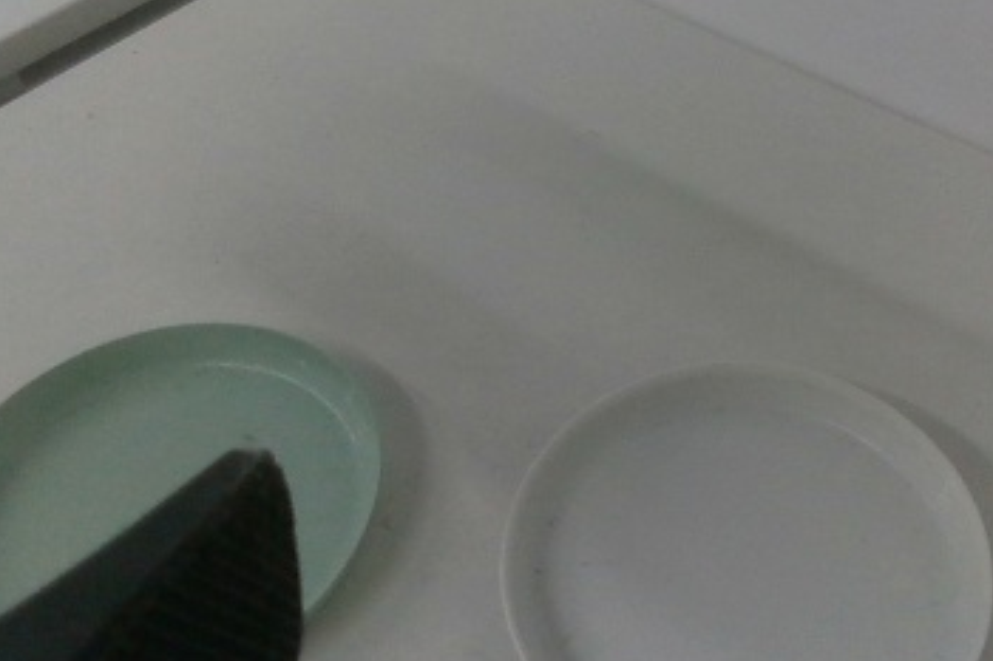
To center on the white bowl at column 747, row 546, the arm must translate right.
The distance from the camera to the white bowl is 52.6 cm.
